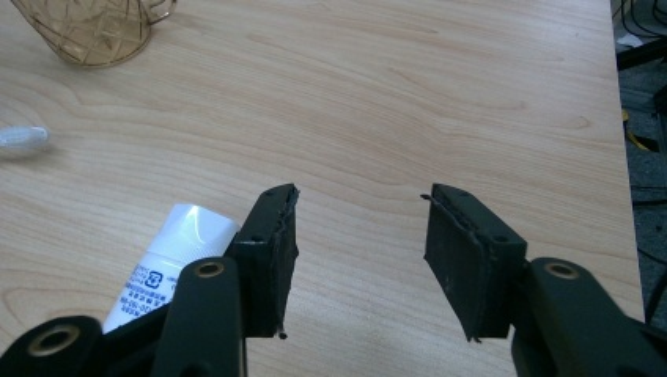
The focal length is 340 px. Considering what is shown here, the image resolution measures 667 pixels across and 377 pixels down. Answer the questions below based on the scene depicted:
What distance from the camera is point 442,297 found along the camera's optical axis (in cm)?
16.7

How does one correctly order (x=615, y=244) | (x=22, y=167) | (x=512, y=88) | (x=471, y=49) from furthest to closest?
(x=471, y=49), (x=512, y=88), (x=22, y=167), (x=615, y=244)

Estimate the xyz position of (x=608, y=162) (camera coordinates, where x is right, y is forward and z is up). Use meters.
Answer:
(0.171, 0.210, 0.016)

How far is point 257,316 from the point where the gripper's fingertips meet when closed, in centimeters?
5.0

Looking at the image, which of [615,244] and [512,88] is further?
[512,88]

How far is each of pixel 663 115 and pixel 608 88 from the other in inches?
44.51

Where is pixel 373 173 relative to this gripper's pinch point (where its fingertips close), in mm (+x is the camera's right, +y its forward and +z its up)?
(16, 92, 15)

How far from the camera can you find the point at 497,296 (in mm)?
73

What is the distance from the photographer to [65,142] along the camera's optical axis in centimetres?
21.5

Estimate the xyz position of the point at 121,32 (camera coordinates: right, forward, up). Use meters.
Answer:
(-0.153, 0.245, 0.113)

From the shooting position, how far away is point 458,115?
9.04 inches

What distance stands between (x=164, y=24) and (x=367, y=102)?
0.604 ft

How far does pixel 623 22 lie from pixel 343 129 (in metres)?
1.49

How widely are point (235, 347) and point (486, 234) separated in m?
0.05

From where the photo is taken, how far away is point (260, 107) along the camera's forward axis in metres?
0.23

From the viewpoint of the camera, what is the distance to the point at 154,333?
64 mm

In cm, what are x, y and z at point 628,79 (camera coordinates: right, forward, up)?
(96.9, 111.3, 35.8)

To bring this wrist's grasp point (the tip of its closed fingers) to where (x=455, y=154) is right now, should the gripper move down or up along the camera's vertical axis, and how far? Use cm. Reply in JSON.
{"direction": "up", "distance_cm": 2.7}

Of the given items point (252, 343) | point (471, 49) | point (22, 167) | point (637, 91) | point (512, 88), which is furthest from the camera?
point (637, 91)

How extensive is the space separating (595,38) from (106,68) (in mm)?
382

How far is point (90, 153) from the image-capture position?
8.28 inches

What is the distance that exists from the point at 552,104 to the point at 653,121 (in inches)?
44.76

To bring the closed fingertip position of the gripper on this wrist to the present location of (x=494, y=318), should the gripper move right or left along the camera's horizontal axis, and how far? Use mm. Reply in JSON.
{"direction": "right", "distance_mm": 27}

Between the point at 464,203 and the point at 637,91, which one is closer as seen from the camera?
the point at 464,203

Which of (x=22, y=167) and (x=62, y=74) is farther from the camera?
(x=62, y=74)

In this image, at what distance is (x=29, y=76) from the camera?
0.25 m

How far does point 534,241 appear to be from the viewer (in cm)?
18.3
